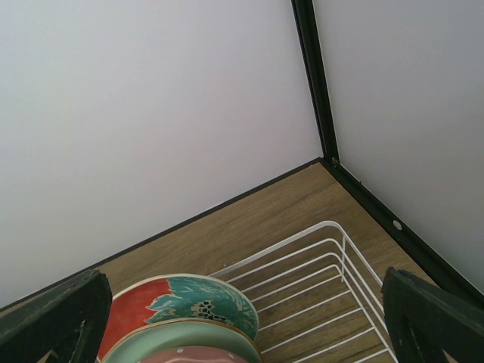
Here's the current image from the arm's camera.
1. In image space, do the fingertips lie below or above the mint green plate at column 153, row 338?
above
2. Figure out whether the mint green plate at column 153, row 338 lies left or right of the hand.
left
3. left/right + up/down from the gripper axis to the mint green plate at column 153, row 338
10 cm to the left, 22 cm down
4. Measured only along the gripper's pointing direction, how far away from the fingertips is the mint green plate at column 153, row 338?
around 15 cm
